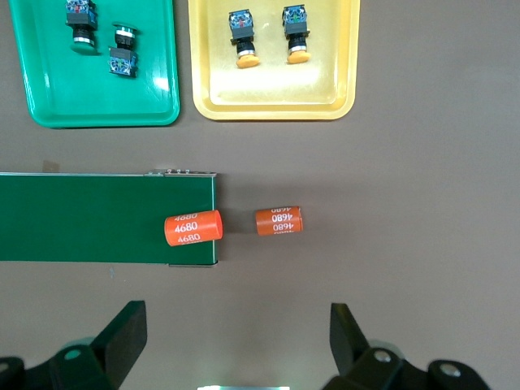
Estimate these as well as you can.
Operator: In the wrist view, how should the gripper be shifted to sit in line with the yellow tray located at column 275, row 89 in millimetres?
Robot: 37 mm to the right, then 197 mm up
